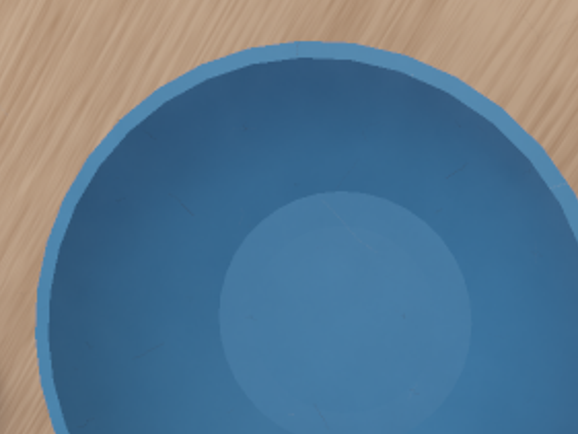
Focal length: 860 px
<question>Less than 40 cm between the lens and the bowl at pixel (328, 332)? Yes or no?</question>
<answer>Yes.</answer>
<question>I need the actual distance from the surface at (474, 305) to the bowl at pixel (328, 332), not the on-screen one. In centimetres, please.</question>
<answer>3.4 cm.</answer>
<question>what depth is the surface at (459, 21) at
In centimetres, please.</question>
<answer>19.3 cm.</answer>
